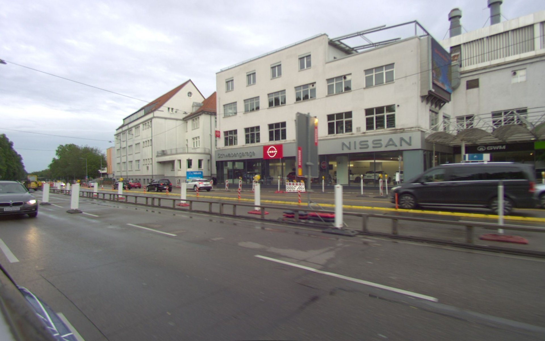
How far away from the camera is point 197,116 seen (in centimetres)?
5451

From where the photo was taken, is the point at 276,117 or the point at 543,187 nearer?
the point at 543,187

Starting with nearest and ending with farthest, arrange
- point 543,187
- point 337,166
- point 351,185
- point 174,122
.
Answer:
point 543,187 → point 351,185 → point 337,166 → point 174,122

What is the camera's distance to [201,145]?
53.7 metres

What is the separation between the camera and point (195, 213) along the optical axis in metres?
12.1

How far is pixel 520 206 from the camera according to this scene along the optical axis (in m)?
9.97

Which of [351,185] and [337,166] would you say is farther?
[337,166]

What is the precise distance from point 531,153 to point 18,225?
38.9m

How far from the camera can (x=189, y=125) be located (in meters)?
58.3

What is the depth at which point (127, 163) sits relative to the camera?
70.8 meters

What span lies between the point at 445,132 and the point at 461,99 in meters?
6.24

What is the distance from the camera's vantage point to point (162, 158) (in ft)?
177

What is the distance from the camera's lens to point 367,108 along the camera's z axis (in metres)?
28.2

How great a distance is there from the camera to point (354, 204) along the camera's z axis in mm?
14750

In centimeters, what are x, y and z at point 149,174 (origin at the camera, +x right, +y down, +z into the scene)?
(-2464, 109, 5857)

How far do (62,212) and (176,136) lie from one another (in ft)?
156

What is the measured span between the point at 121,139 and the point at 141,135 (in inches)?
675

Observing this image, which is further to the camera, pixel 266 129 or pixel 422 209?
pixel 266 129

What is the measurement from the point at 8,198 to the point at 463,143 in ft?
119

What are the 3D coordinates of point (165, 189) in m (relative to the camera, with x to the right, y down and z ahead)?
(-11.06, 2.15, 30.63)

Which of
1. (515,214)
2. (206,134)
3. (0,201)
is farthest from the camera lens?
(206,134)

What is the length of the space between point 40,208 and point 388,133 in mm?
26824

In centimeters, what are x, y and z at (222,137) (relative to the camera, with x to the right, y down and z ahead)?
(-678, -462, 4183)
